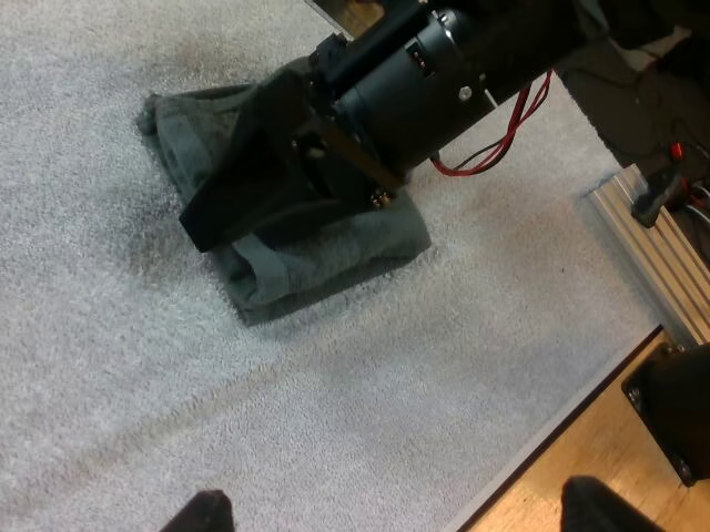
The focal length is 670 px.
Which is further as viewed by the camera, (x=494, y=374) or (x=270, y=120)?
(x=494, y=374)

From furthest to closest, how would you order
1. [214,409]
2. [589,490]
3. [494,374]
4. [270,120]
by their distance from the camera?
[494,374] > [214,409] > [270,120] > [589,490]

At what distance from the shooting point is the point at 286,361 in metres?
0.375

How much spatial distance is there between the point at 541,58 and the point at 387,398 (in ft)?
0.714

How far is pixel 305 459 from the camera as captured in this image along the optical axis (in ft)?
1.178

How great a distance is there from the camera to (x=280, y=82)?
241 millimetres

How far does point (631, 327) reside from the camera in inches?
21.69

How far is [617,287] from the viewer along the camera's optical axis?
56.1cm

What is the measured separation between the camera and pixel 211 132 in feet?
1.318

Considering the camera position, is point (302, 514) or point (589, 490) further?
point (302, 514)

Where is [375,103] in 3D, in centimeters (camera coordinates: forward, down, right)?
(26.8, -6.9, 0.2)

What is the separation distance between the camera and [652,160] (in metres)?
1.005

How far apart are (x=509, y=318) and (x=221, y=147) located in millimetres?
230

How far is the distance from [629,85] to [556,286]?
2.206 feet

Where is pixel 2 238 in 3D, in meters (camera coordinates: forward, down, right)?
(0.321, -0.018, -0.173)

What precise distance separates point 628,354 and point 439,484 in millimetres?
221

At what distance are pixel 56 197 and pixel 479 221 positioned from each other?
11.41 inches

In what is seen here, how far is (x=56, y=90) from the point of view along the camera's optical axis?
0.363m

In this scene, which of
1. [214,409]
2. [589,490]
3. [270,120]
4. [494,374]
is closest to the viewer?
[589,490]

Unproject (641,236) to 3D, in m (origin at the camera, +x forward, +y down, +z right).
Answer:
(0.568, -0.035, 0.227)

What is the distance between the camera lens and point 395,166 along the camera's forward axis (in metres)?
0.283

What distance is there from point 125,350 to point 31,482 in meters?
0.071

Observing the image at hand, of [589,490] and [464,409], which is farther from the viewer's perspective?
[464,409]
